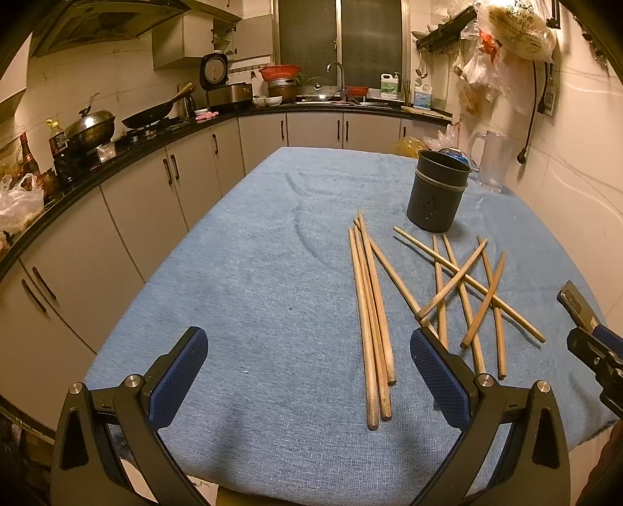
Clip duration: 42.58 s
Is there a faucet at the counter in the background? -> Yes, there is a faucet at the back counter.
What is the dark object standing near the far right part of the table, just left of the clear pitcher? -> A dark cup-shaped container
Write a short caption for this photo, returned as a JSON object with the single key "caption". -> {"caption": "A two-fingered gripper over a cloth-covered table in a kitchen"}
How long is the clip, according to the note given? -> 42.58 s
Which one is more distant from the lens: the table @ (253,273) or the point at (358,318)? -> the table @ (253,273)
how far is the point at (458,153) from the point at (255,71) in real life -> approximately 175.8 cm
